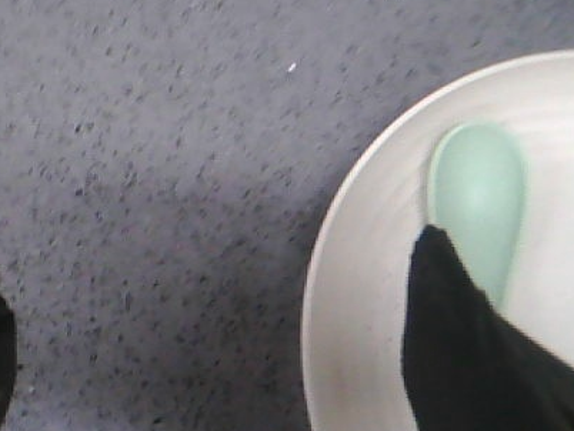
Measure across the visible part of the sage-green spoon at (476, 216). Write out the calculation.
Real span ≈ 3.2 cm
Endpoints: (429, 216), (521, 216)
Apparent span = 521 - 429 = 92 px
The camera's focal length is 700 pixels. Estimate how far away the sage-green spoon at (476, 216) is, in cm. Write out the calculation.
Depth = focal length × real span / apparent span = 700 × 3.2 / 92 = 24.3 cm
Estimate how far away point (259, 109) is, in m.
0.29
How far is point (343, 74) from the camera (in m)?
0.29
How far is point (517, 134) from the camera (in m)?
0.27
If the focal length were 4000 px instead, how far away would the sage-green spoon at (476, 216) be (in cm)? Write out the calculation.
Depth = focal length × real span / apparent span = 4000 × 3.2 / 92 = 139.1 cm
